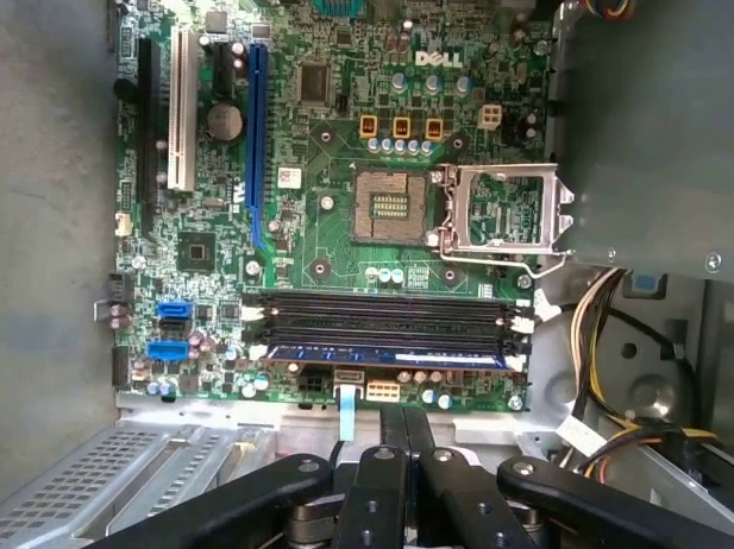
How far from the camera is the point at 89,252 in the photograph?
10.06 inches

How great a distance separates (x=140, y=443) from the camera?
0.261m

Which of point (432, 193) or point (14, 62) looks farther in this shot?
point (432, 193)

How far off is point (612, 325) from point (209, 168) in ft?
0.845

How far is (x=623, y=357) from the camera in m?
0.286

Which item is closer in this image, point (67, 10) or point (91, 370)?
point (67, 10)

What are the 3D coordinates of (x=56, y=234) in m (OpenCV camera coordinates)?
(-0.152, -0.020, 0.229)

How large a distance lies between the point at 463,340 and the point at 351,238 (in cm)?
8.7

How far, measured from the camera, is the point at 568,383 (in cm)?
28.8

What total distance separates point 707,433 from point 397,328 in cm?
17.7

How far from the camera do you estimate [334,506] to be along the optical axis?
10.5 cm

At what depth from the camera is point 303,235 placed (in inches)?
10.75

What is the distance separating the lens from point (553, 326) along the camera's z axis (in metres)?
0.284

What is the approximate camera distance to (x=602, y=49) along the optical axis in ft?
0.723

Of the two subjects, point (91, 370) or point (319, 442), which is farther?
point (319, 442)

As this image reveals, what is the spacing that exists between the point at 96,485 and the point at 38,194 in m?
0.138

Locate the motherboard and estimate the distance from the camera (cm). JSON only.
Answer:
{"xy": [334, 239], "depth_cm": 27.3}

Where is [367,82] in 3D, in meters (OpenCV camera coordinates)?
(0.000, -0.109, 0.266)

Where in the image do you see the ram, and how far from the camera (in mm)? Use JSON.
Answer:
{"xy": [387, 357], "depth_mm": 256}
